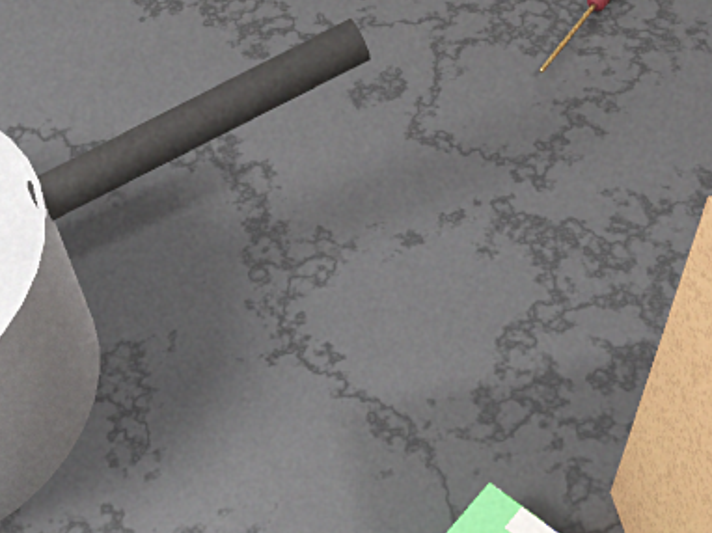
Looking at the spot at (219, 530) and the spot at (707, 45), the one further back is the spot at (707, 45).
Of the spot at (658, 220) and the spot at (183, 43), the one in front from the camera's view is the spot at (658, 220).
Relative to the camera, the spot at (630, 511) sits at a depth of 49 centimetres.
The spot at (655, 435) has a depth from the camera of 43 centimetres.
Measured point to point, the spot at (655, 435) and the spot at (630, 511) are 7 centimetres apart.
